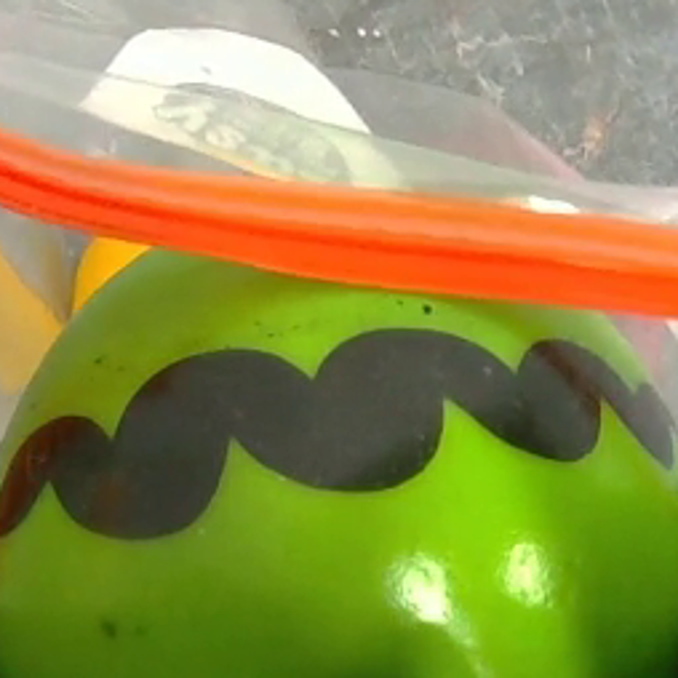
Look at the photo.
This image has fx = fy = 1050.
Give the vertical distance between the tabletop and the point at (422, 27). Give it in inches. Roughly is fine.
0 in
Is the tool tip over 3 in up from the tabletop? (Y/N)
Y
